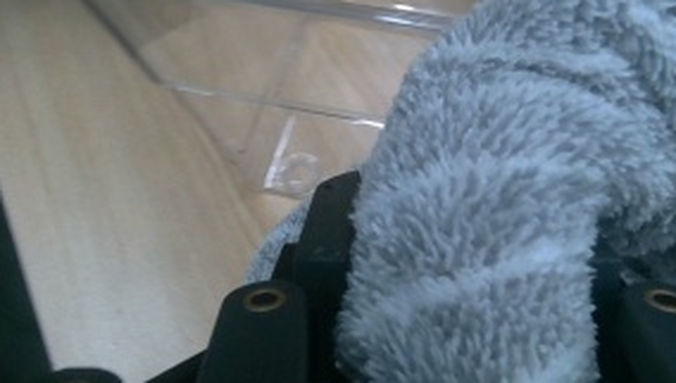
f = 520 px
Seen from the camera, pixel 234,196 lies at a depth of 21.6cm.
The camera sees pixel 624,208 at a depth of 7.6cm.
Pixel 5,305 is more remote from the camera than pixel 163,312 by 9.9cm.
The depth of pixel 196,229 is 21.3cm.
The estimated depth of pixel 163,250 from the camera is 21.2cm.
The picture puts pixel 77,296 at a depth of 21.0cm.
